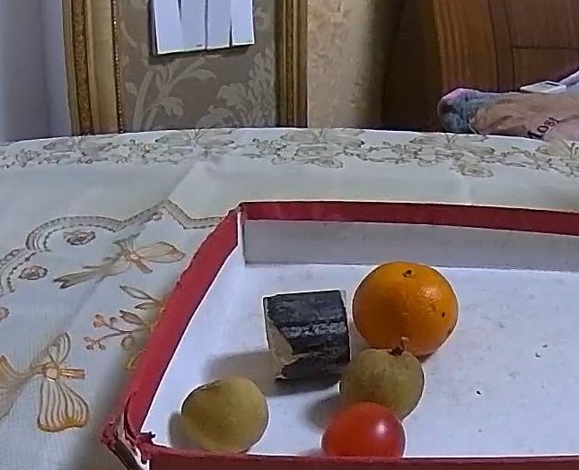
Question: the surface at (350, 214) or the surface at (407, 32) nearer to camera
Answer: the surface at (350, 214)

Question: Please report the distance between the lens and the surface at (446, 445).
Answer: 22.3 cm

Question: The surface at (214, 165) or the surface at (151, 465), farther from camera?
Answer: the surface at (214, 165)

